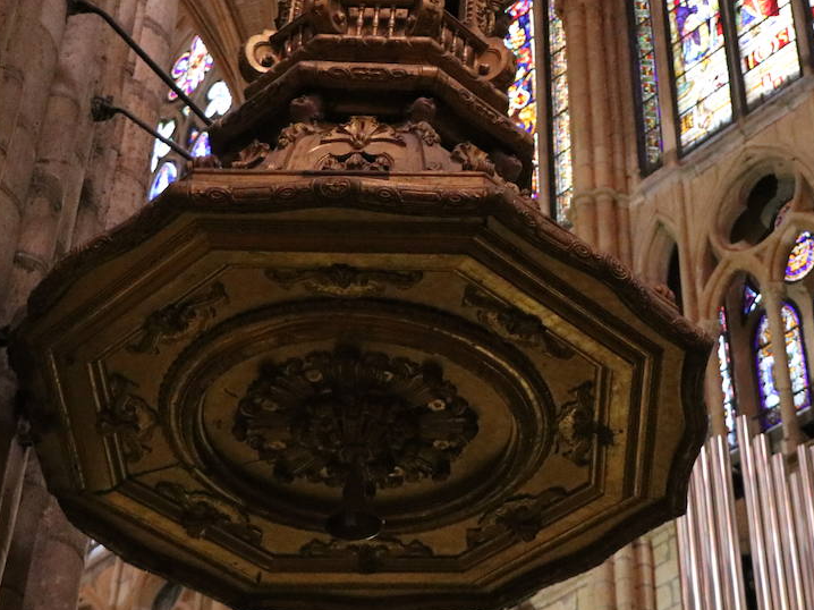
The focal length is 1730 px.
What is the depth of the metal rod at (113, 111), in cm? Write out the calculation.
Endpoints: (90, 114), (194, 159)
True size ≈ 38.1 cm
Size in the image = √((194 - 90)² + (159 - 114)²) = 113 px
Distance = focal length × true size / size in the image = 1730 × 38.1 / 113 = 583.3 cm
